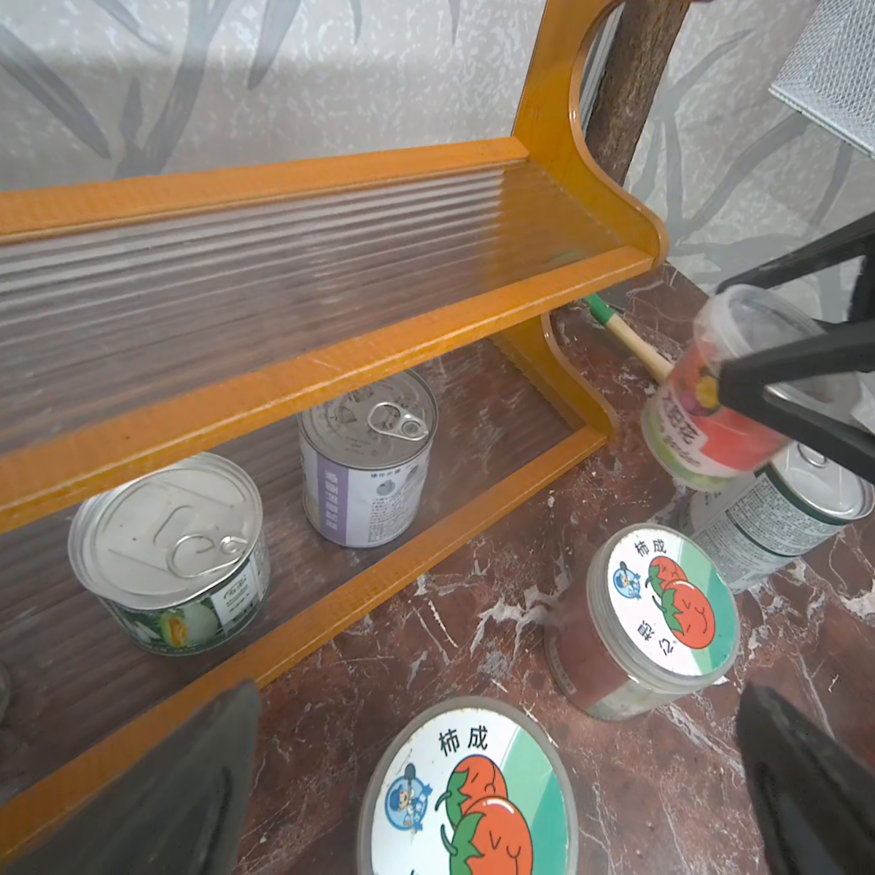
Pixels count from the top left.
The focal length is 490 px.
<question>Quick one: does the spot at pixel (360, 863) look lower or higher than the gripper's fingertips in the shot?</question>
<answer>lower</answer>
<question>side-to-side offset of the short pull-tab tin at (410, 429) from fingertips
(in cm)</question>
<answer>4.5 left</answer>
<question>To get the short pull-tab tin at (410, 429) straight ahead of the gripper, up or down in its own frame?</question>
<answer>down</answer>
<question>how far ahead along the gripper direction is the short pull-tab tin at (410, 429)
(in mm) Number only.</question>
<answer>178</answer>
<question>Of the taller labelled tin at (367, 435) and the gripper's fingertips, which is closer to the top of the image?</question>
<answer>the taller labelled tin at (367, 435)</answer>
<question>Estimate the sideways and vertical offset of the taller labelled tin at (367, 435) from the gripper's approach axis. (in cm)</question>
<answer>6.6 left, 2.9 down</answer>
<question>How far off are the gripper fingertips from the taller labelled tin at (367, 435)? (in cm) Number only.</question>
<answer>18.4</answer>
